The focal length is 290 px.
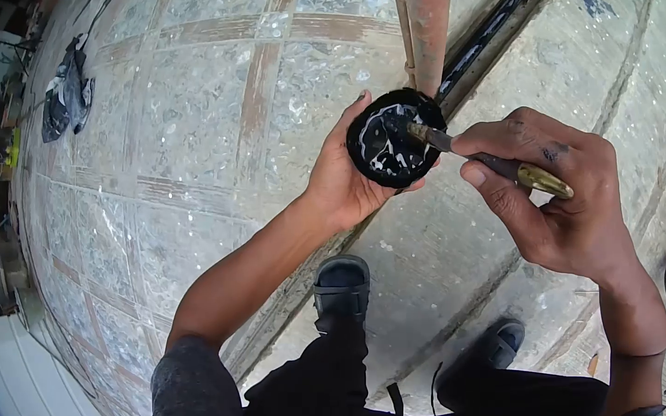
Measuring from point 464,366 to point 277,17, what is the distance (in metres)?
0.948

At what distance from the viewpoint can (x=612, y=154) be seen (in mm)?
91

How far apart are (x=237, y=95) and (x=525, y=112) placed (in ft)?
1.889

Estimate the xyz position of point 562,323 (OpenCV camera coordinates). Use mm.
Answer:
(578, 314, 519)

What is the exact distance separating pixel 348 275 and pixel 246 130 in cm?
36.4

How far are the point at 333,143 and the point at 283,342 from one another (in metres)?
0.552

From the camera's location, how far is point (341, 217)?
11.19 inches

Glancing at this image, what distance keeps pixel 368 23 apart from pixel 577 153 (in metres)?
0.551

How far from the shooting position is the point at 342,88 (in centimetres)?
53.7

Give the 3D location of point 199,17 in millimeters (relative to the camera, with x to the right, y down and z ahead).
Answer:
(-353, -456, 532)

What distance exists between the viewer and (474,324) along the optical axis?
56.8 centimetres

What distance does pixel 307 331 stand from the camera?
2.151 ft

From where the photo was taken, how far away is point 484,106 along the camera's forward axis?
0.503 meters

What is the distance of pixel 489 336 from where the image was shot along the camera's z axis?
1.867 ft

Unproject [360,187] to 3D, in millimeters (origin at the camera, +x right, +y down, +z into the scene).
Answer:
(29, -21, 299)

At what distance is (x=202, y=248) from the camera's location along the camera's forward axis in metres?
0.646

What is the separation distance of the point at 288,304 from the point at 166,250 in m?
0.361

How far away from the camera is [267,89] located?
555mm
